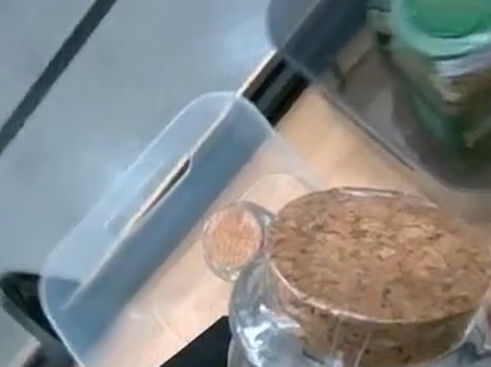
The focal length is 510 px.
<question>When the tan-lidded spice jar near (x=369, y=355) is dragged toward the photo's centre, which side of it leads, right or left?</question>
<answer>Left</answer>
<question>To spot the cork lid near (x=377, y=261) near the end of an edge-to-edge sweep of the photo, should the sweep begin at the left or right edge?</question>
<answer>Left</answer>
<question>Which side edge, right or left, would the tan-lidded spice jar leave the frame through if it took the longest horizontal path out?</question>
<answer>Left</answer>
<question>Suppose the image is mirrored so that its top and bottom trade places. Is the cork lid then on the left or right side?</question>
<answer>Right</answer>
